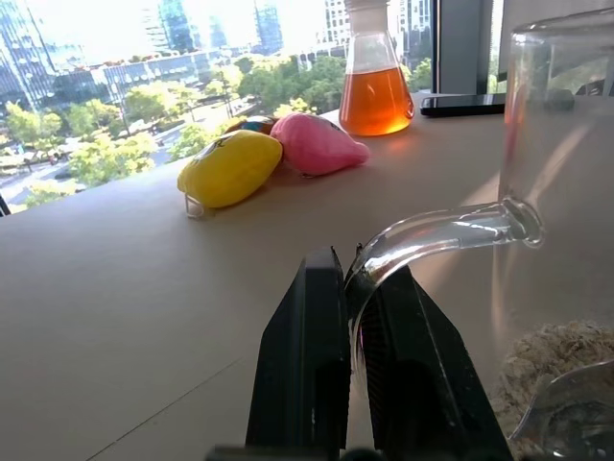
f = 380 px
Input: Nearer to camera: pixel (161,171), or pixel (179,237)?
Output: Pixel (179,237) sits closer.
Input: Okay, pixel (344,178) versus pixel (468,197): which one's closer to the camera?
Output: Closer: pixel (468,197)
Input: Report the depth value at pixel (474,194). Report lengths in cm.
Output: It's 29.3 cm away.
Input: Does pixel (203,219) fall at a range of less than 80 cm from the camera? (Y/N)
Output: Y.
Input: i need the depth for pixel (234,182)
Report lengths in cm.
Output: Roughly 35.0 cm from the viewpoint.
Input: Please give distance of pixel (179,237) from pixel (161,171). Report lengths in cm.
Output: About 21.5 cm apart.
